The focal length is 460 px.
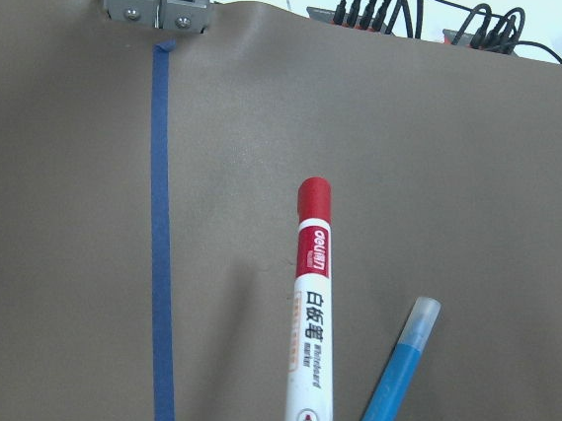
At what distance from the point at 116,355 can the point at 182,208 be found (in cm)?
8.9

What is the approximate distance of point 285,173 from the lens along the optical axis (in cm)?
30.4

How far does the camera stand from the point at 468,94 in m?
0.391

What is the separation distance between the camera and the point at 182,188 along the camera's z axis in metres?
0.276

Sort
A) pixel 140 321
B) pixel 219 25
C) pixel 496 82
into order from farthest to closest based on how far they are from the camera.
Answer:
pixel 496 82
pixel 219 25
pixel 140 321

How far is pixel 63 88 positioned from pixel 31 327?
142 mm

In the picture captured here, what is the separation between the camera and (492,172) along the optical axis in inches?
14.43

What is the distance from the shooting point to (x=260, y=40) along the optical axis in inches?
13.29

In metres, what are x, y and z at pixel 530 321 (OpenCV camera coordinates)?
(0.176, 0.079, 0.325)

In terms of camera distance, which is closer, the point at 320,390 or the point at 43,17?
the point at 320,390

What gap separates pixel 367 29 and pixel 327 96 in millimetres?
188

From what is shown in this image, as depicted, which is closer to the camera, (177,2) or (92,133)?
(92,133)

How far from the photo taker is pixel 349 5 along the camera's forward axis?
0.527 m

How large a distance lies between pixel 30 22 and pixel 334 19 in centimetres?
30.1

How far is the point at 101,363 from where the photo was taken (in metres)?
0.227

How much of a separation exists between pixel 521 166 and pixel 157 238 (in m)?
0.297

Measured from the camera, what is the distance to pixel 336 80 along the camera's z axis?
0.349 m

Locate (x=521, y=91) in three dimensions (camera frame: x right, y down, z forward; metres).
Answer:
(0.213, -0.106, 0.414)

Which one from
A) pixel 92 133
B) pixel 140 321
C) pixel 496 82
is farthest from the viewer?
pixel 496 82

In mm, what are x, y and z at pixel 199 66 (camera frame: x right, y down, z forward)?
(-56, -98, 312)

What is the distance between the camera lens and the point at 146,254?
0.255 meters

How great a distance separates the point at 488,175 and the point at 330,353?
10.30 inches

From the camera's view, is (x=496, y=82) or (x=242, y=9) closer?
(x=242, y=9)
